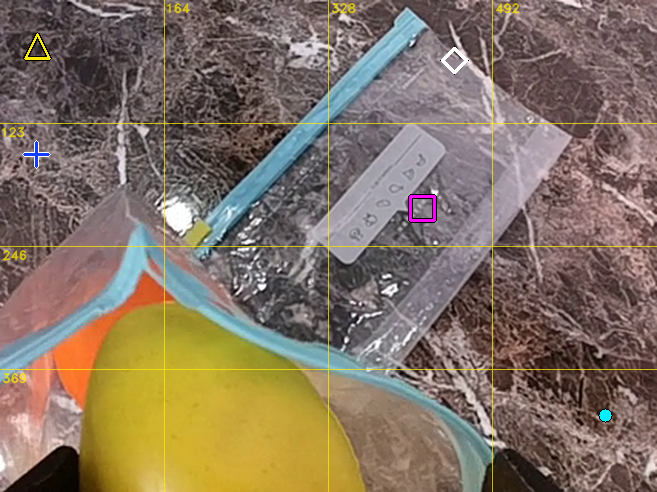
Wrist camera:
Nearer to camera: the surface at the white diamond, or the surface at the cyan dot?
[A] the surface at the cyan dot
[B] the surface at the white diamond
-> [A]
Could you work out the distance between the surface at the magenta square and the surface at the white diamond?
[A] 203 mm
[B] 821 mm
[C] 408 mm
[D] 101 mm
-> [D]
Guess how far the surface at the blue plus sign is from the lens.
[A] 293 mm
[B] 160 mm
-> [A]
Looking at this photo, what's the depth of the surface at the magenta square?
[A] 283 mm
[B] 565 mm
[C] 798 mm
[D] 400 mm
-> [A]
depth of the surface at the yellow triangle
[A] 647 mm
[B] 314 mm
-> [B]
